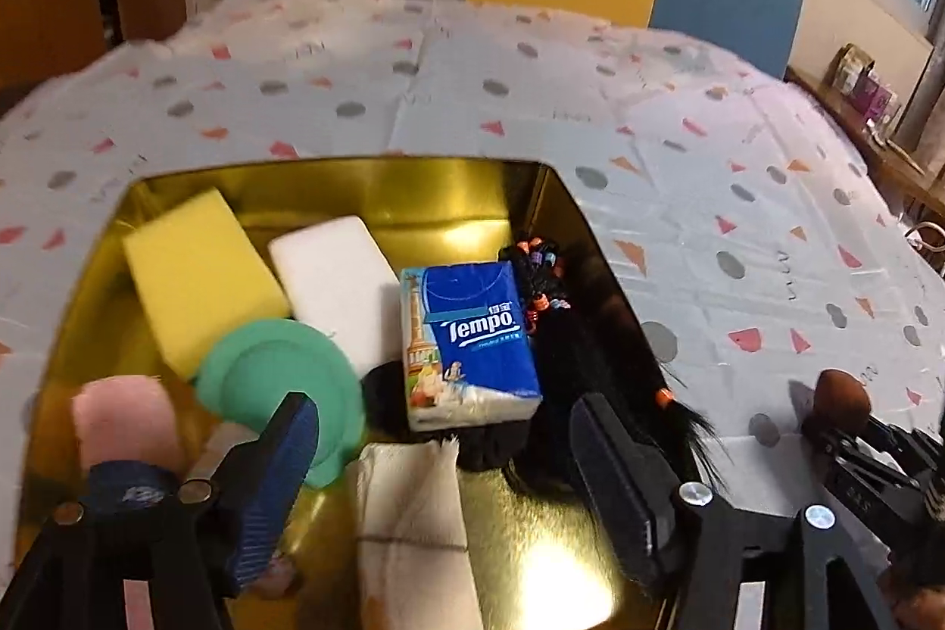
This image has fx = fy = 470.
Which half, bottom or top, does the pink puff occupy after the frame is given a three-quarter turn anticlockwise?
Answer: top
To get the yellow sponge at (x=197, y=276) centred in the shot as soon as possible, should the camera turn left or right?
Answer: left
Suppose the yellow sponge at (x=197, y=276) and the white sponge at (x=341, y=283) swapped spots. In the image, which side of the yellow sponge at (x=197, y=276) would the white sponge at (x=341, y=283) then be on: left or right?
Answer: left
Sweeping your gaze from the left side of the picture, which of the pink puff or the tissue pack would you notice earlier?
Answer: the pink puff
